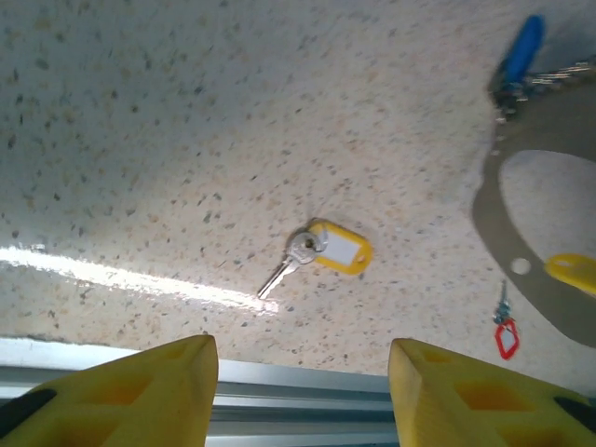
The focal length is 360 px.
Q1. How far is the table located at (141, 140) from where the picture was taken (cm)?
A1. 14.2 cm

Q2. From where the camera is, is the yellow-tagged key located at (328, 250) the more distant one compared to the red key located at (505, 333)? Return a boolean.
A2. false

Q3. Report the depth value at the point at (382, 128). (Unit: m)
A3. 0.193 m

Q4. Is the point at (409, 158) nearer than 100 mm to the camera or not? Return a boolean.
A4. false

